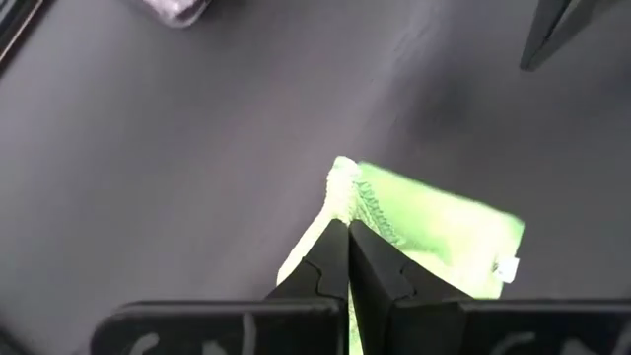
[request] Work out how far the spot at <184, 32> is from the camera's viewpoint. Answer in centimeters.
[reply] 35.4 cm.
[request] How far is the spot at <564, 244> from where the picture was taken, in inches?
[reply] 11.8 in.
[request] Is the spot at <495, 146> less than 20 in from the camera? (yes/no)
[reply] Yes.
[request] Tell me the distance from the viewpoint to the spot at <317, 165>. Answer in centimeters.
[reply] 33.0 cm.
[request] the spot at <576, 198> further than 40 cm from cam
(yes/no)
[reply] No.
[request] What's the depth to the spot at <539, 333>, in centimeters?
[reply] 3.6 cm.
